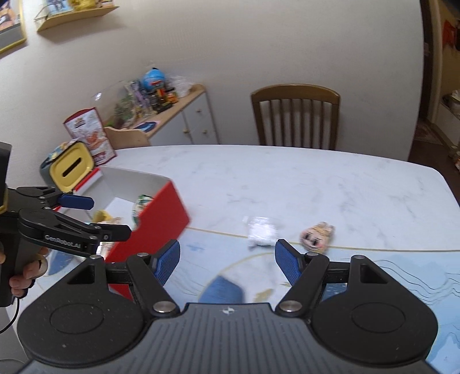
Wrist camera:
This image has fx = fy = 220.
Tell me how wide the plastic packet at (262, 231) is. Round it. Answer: 5 centimeters
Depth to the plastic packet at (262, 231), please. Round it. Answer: 35 centimeters
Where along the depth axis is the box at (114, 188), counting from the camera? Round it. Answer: 52 centimeters
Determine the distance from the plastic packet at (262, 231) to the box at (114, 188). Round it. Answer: 41 centimeters
